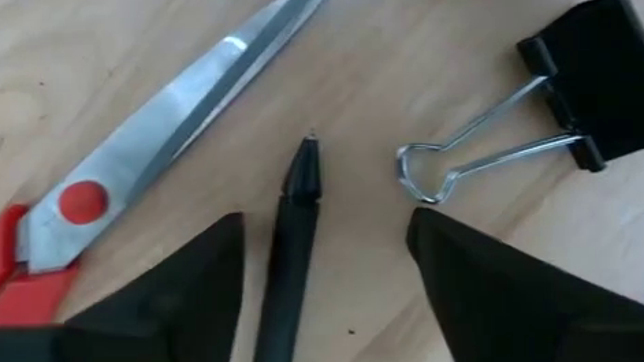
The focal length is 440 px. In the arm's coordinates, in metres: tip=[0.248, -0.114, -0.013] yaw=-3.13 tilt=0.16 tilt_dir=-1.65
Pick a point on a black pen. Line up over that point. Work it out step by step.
Black pen: at (290, 254)
Going straight down, the gripper lands at: (327, 224)
Gap right in the image ≈ -0.009 m
Gap up in the image ≈ -0.004 m
Image right, in the arm's axes = (cos(yaw), sin(yaw)) = (cos(-3.13), sin(-3.13)) = (-1.000, -0.012)
Image up, in the arm's axes = (-sin(yaw), cos(yaw)) = (0.012, -1.000)
Move = gap right * image right + gap up * image up = -0.009 * (-1.000, -0.012) + (-0.004) * (0.012, -1.000) = (0.009, 0.004) m
Target = tip + move = (0.248, -0.114) + (0.009, 0.004) = (0.257, -0.110) m
Length of the move = sqrt(0.009^2 + 0.004^2) = 0.010 m
Lined up to begin with (within 0.02 m)? 0.010 < 0.02, so yes
